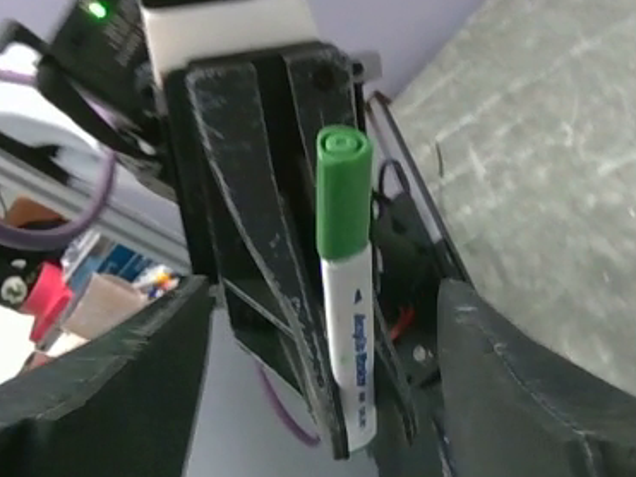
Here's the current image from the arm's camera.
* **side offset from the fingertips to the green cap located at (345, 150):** Right by 0.2 inches
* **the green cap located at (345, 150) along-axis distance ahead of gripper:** 0.7 inches
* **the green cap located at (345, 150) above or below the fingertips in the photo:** Above
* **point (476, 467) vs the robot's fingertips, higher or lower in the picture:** Lower
